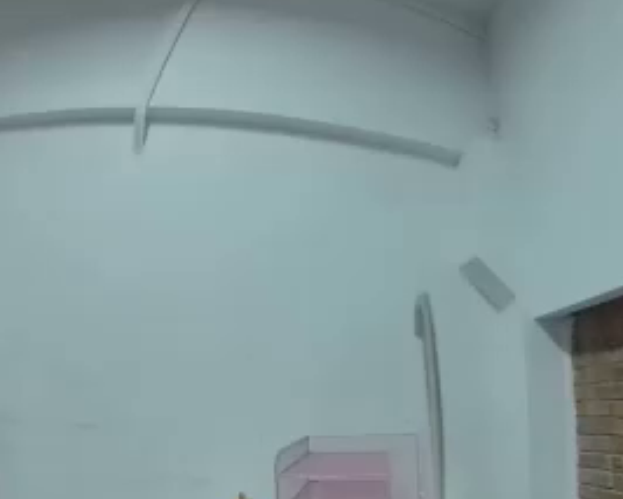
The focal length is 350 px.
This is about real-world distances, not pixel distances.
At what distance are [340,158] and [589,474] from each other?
1.42m

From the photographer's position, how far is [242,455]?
94.5cm

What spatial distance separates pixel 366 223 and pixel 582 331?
838mm

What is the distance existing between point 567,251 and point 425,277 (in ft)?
1.61

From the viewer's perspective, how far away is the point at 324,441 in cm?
87.4

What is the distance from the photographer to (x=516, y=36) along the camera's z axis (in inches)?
54.46

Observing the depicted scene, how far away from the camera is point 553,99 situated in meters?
1.07

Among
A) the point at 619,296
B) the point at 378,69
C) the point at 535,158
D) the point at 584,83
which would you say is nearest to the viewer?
the point at 619,296

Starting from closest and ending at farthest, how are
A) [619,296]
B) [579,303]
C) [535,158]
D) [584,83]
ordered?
[619,296] < [579,303] < [584,83] < [535,158]

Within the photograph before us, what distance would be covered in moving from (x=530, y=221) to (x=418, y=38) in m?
1.07

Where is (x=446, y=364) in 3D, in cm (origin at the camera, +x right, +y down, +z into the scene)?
(43.6, 37.3, 106.9)

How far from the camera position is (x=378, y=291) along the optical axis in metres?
1.16

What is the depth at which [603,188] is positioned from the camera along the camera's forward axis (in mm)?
781

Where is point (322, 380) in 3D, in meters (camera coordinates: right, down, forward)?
(0.018, 0.392, 1.040)

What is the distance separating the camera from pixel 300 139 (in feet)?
4.53

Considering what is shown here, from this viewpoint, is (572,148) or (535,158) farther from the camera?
(535,158)

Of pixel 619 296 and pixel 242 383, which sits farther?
pixel 242 383

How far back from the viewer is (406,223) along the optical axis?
1.27m

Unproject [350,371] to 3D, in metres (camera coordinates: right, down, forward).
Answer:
(0.107, 0.371, 1.052)

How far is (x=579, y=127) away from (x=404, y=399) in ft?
3.43

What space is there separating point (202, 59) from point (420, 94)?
2.848 feet

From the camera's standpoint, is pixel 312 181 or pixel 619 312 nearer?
pixel 619 312

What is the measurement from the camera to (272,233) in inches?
48.17
